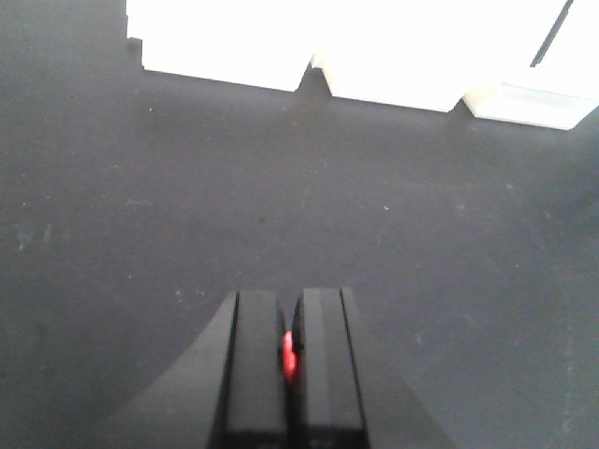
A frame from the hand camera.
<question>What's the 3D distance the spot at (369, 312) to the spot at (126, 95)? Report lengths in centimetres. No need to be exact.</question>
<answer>24 cm</answer>
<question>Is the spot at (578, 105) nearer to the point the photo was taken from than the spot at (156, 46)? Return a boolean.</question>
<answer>false</answer>
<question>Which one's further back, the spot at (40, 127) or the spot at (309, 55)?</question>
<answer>the spot at (309, 55)</answer>
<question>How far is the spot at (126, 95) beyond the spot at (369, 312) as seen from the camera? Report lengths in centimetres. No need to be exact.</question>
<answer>8 cm</answer>
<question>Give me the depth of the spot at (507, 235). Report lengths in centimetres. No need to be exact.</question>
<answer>37 cm</answer>
